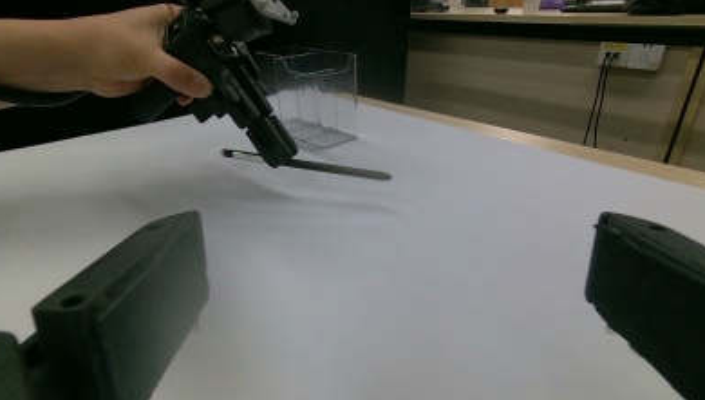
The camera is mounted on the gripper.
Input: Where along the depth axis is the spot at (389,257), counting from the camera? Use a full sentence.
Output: Measured from the camera, the spot at (389,257) is 27.2 cm away.
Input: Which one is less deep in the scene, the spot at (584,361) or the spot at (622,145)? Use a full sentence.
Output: In the depth comparison of the spot at (584,361) and the spot at (622,145), the closer one is the spot at (584,361).
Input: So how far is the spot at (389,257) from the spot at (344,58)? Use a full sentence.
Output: Measured in 3D, the distance from the spot at (389,257) to the spot at (344,58) is 27.5 cm.
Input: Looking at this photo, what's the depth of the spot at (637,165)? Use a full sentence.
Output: The spot at (637,165) appears at a camera distance of 43.9 cm.
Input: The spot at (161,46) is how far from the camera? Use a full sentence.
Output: From the viewpoint of this photo, the spot at (161,46) is 30.3 cm away.
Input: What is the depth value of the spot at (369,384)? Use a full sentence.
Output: From the viewpoint of this photo, the spot at (369,384) is 18.6 cm away.
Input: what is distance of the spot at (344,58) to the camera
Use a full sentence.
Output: The distance from the camera to the spot at (344,58) is 45.4 cm.
